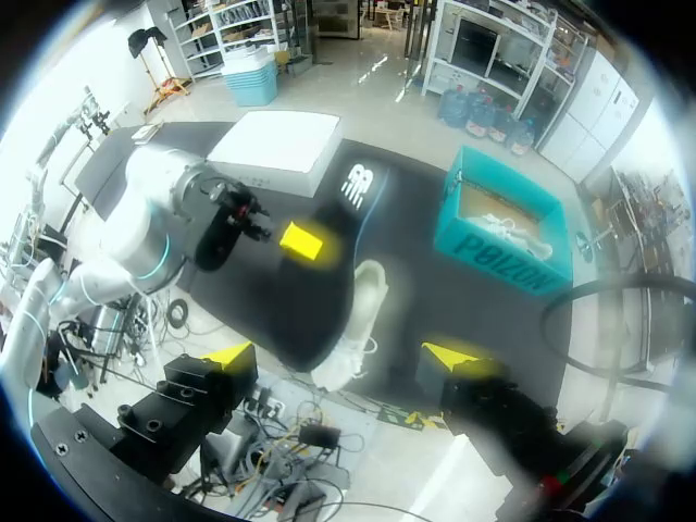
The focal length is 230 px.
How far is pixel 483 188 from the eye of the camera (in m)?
0.622

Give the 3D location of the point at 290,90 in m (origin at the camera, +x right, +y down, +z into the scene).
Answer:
(-0.626, -2.153, 2.222)

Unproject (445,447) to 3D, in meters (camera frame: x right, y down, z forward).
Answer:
(0.627, 1.107, 0.943)

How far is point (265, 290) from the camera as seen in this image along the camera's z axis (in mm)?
544

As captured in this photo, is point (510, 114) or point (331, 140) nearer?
point (331, 140)

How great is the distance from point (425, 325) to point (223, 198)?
0.488 meters

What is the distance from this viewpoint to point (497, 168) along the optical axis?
20.43 inches

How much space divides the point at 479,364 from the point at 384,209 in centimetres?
58.5

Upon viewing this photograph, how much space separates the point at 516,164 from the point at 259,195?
99.20 inches

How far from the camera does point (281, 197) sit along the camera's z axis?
64.1cm

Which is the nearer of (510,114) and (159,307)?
(159,307)

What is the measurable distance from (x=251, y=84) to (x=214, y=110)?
0.784 m

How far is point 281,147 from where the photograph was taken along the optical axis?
0.591m

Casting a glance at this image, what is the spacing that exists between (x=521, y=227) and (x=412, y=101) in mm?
2324

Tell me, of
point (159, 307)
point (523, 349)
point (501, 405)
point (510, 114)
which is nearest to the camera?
point (501, 405)

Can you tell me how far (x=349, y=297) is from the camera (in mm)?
229

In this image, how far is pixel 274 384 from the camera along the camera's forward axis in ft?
3.328

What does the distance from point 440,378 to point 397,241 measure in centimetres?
52.8

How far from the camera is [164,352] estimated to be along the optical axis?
116.7 centimetres

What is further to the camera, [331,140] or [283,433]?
[283,433]

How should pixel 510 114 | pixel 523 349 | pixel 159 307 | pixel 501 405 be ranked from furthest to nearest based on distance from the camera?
1. pixel 510 114
2. pixel 159 307
3. pixel 523 349
4. pixel 501 405

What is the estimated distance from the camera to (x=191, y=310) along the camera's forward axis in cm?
128.1

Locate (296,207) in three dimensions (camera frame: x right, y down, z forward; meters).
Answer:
(-0.126, -0.159, 0.627)
